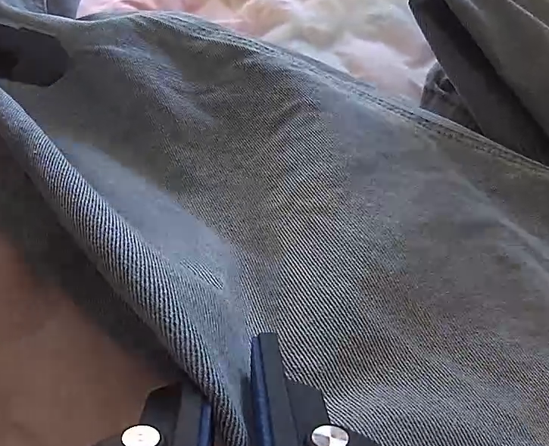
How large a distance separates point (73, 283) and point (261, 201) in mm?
76

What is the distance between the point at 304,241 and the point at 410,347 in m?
0.050

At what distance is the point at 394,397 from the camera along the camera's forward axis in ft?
0.411

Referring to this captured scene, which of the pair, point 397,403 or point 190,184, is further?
point 190,184

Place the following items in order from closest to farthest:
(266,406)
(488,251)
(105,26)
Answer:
(266,406)
(488,251)
(105,26)

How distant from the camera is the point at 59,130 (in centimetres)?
18.8

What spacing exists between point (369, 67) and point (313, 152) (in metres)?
0.121

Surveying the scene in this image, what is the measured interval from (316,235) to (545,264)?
0.090 meters

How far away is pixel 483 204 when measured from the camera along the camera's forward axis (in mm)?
169

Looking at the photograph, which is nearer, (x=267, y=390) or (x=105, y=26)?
(x=267, y=390)

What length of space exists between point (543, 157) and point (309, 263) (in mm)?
150

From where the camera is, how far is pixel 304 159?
178 millimetres

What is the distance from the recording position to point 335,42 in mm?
285

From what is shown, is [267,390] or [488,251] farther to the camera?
[488,251]

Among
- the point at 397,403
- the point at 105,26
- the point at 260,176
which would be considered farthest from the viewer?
the point at 105,26

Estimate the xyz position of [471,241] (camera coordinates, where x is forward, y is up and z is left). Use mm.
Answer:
(158, -6, -71)

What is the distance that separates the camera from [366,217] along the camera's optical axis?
0.535ft

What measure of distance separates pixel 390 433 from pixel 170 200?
0.110 meters

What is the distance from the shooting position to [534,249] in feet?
0.518

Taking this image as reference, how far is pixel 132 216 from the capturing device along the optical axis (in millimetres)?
157

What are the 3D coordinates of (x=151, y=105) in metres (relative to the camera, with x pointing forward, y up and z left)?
(0.189, 0.050, 0.052)

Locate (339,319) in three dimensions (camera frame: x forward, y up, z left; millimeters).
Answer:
(141, -29, -20)

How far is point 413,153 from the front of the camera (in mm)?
180
